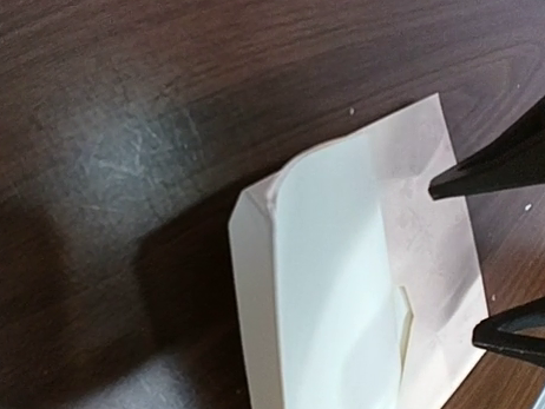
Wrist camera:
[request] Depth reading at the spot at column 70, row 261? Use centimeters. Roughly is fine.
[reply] 11
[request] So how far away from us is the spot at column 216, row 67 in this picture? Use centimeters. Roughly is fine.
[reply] 13
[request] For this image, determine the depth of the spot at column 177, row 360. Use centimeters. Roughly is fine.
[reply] 12
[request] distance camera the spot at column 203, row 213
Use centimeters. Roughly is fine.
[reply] 13
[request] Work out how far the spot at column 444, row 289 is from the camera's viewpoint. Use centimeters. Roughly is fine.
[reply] 19
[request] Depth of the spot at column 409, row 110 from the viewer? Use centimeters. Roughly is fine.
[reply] 18
